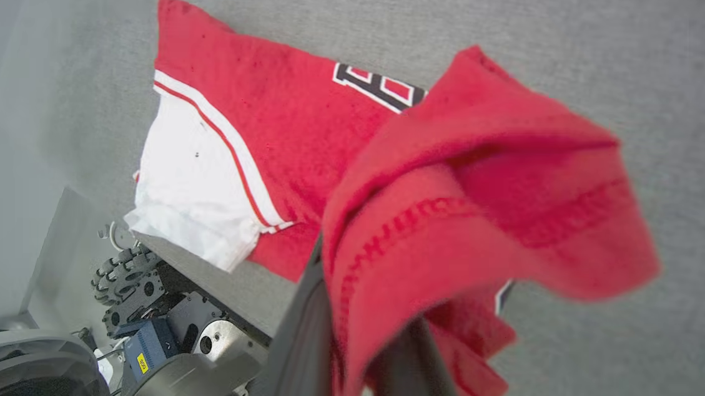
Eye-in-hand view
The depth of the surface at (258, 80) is twenty centimetres.
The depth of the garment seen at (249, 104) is twenty centimetres.
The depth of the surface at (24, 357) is twenty-five centimetres.
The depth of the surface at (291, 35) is twenty-one centimetres.
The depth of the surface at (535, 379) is fifteen centimetres.
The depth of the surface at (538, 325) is fifteen centimetres.
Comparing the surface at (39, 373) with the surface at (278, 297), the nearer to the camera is the surface at (278, 297).
